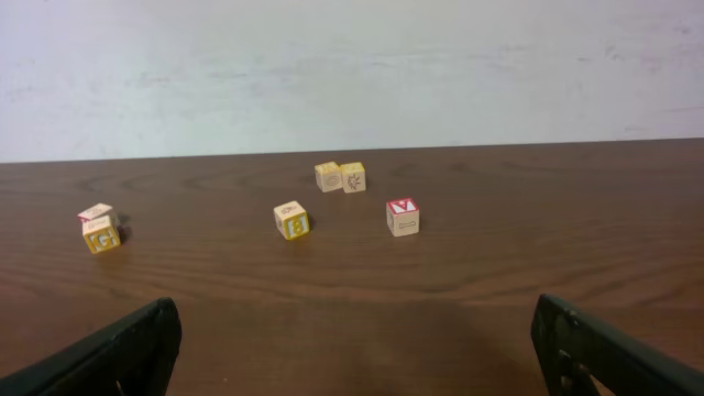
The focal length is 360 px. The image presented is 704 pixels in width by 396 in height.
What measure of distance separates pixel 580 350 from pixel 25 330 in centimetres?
43.6

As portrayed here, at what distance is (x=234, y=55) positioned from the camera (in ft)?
1.79

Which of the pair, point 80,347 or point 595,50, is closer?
point 80,347

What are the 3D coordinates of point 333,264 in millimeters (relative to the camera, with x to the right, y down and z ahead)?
(-15, 70, 367)

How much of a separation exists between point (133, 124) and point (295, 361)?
55.2 cm

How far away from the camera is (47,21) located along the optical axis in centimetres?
55.4

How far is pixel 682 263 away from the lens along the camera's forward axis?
328 mm

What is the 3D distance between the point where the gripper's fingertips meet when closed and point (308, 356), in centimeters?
20.7

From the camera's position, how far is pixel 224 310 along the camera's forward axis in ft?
1.07

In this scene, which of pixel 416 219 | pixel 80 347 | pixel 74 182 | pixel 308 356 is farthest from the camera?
pixel 74 182

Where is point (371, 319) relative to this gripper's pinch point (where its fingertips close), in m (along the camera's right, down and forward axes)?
(0.019, 0.070, 0.209)

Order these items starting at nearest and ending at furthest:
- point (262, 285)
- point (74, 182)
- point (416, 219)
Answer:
point (262, 285)
point (416, 219)
point (74, 182)

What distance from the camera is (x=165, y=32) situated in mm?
541

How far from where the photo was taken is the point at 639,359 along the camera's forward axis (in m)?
0.06

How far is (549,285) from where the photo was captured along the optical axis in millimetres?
318

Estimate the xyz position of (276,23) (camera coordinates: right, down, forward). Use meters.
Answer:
(-0.105, -0.251, 0.515)

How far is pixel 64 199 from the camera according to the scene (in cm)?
54.5

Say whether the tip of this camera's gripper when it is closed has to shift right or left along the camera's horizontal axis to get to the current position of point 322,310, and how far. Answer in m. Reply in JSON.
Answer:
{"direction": "left", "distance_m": 0.023}

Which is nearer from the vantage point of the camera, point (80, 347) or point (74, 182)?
point (80, 347)

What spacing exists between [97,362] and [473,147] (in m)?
0.58

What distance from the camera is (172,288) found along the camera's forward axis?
1.168ft

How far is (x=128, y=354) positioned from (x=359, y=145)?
538mm

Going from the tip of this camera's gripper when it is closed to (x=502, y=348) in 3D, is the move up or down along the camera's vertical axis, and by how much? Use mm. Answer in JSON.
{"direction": "down", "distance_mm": 81}

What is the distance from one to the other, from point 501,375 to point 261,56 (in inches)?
20.03

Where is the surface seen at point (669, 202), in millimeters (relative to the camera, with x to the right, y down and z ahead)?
(370, 7, 408)

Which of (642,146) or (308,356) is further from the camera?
(642,146)

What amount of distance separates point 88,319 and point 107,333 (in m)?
0.33
